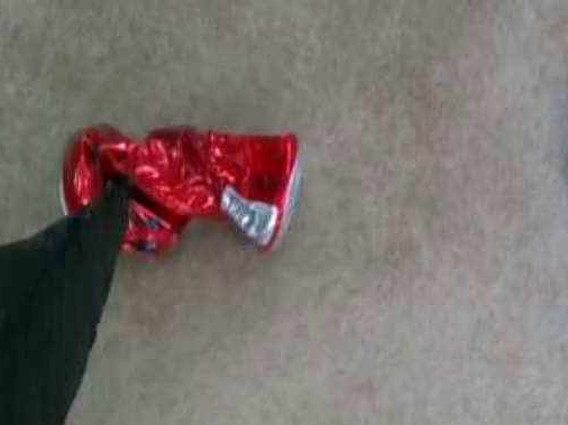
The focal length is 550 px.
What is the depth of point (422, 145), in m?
0.355
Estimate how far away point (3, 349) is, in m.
0.079
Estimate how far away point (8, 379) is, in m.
0.079
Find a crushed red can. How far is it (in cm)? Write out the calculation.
Position in the image: (185, 174)
Opposite edges: (61, 185), (298, 195)
Size in the image = √((298 - 61)² + (195 - 185)²) = 237 px
True size ≈ 11.9 cm
Distance from the camera = focal length × true size / size in the image = 550 × 11.9 / 237 = 27.6 cm
